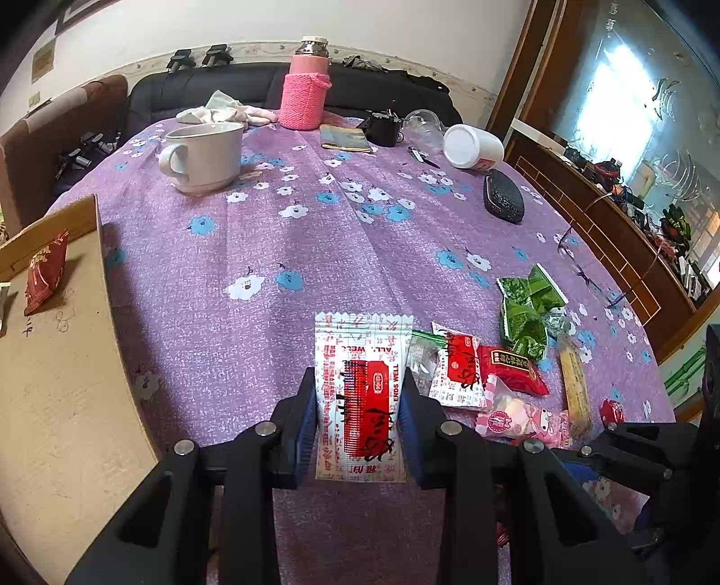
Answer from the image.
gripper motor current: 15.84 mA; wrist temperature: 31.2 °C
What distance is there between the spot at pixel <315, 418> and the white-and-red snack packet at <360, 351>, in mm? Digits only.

31

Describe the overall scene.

A gripper holds a white-and-red packet over a table covered with a purple floral cloth. More small wrapped snacks lie on the right, while a mug, a covered bottle, a glasses case and other household items sit farther back. A cardboard box is on the left, and a dark sofa stands behind the table.

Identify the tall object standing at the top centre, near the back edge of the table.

A bottle with a pink knitted cover

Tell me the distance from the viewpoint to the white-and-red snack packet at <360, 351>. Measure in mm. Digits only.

104

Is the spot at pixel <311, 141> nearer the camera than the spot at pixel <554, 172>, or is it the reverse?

spot at pixel <311, 141>

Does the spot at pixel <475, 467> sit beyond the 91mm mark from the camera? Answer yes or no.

no

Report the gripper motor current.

15.84 mA

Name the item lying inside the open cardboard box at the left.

A small red wrapped packet

